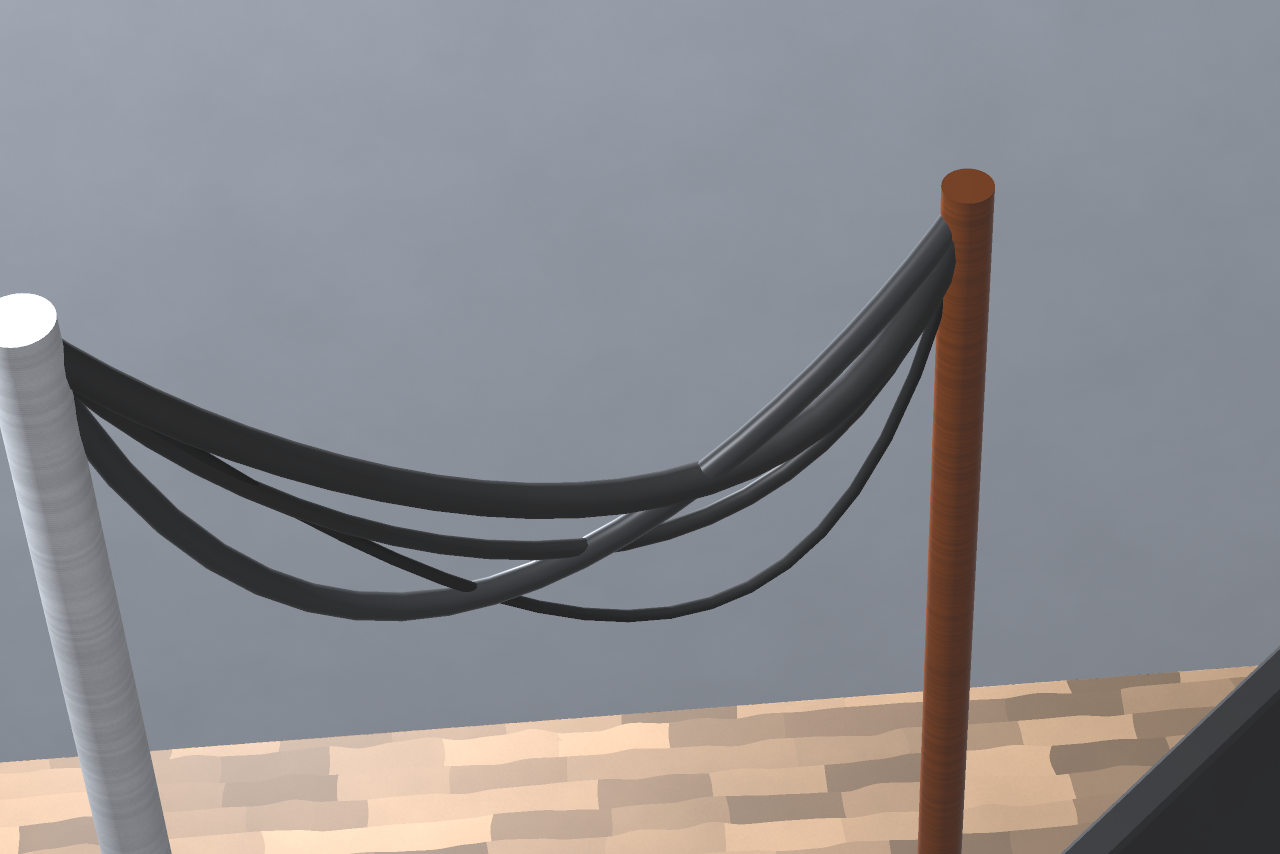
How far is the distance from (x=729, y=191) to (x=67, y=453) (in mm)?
756

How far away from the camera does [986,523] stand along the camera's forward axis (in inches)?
65.01

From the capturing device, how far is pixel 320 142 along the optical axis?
1454mm

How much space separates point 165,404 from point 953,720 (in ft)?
0.906

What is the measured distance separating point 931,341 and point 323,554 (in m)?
0.824

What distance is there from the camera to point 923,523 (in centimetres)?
164.8

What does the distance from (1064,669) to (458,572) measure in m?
0.319

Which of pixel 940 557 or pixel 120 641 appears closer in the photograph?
pixel 120 641

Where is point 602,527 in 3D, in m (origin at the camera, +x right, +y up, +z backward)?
(-0.009, -0.025, -0.853)

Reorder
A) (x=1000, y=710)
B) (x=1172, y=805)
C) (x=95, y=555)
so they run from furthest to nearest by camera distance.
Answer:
(x=1000, y=710) → (x=95, y=555) → (x=1172, y=805)

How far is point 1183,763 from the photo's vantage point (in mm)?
647

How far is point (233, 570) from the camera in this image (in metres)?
0.810

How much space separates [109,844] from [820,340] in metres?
0.747

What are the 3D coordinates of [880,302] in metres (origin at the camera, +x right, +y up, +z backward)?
(0.059, 0.030, -0.830)

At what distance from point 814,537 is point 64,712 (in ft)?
2.929

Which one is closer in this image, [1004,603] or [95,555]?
[95,555]

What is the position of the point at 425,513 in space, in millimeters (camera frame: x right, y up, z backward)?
(-102, -41, -1619)

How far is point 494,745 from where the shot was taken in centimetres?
123.9

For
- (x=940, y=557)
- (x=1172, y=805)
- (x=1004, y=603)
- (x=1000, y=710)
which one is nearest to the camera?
(x=1172, y=805)

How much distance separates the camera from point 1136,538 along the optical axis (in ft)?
5.468

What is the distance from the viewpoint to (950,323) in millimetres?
840

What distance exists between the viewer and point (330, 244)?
149.5 centimetres

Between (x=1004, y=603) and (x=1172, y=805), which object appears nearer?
(x=1172, y=805)
